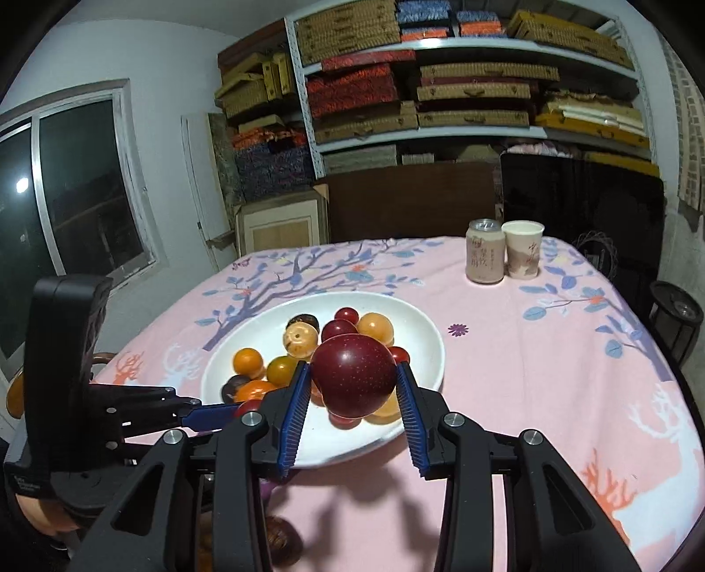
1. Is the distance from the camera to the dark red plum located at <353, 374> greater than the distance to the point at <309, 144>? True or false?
false
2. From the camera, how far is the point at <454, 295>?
38.5 centimeters
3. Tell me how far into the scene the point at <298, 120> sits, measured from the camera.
162.8 centimeters
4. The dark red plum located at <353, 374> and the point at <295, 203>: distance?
141.7 centimeters
